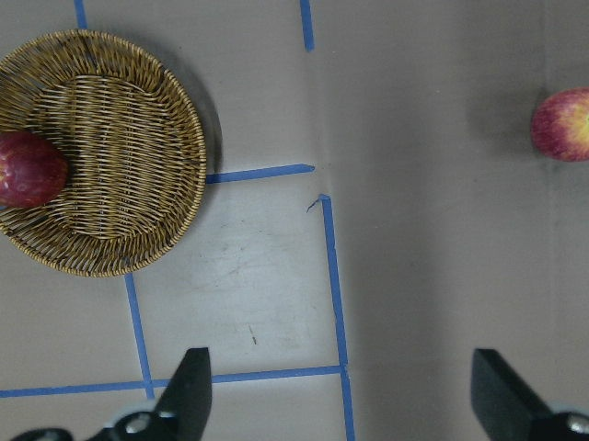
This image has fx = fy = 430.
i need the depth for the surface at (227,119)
Depth: 45.5 centimetres.
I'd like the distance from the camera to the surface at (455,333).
That's 47.8 centimetres.
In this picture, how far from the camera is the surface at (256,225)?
Roughly 47.0 centimetres.
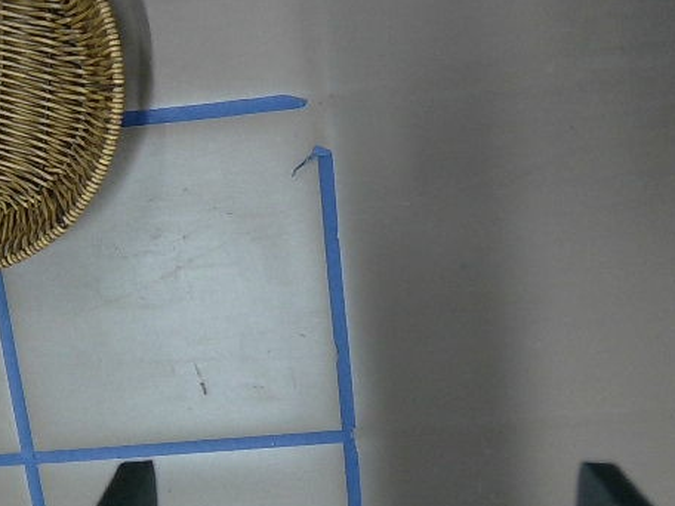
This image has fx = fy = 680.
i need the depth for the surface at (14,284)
Depth: 46.1 centimetres.
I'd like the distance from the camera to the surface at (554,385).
That's 48.1 centimetres.
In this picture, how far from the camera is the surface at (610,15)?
Roughly 43.7 centimetres.
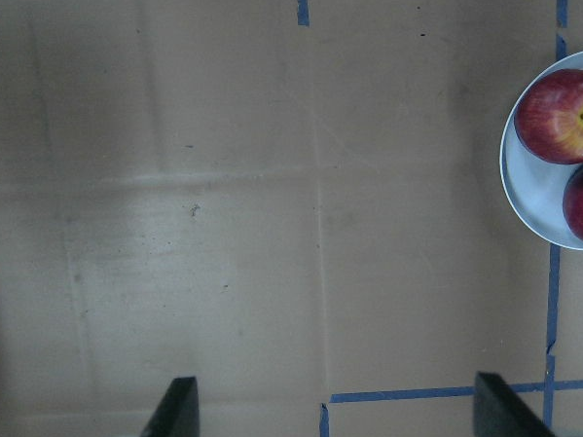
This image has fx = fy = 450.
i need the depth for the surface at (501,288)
Depth: 44.5 centimetres.
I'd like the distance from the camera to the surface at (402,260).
That's 44.3 centimetres.
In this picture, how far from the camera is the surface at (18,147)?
Roughly 43.4 centimetres.
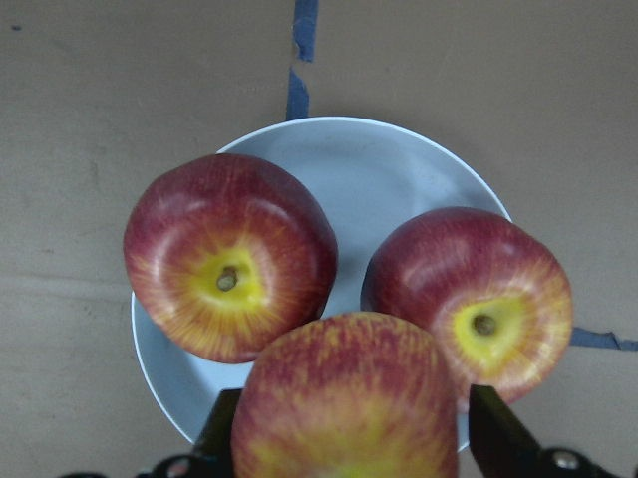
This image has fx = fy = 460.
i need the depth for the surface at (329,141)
Depth: 19.8 centimetres.
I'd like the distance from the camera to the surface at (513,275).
That's 15.6 centimetres.
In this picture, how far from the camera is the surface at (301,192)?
Roughly 16.5 centimetres.
